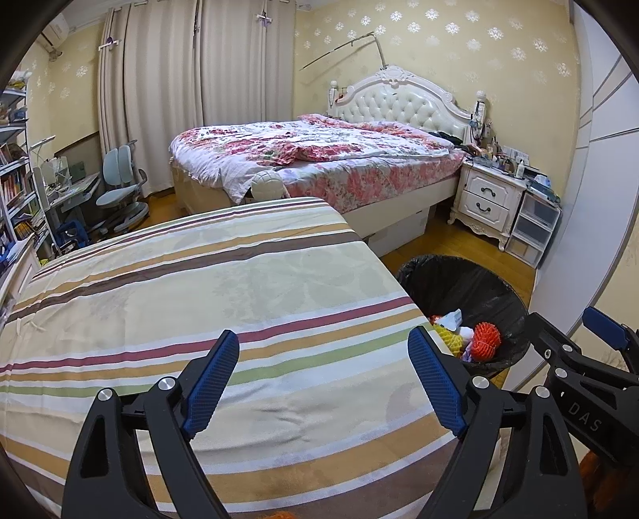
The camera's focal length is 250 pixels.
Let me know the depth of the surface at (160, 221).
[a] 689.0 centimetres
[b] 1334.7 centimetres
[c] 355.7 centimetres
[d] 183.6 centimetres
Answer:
d
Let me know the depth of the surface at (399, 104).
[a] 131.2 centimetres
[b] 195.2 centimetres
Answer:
b
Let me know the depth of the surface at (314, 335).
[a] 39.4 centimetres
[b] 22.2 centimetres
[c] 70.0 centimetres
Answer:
b
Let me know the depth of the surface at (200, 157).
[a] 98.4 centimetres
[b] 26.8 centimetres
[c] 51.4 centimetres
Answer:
a
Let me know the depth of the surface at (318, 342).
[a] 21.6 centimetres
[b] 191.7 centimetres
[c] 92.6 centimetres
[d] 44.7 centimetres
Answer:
a
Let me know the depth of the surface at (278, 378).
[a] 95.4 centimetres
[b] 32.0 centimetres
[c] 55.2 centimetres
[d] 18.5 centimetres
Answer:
d
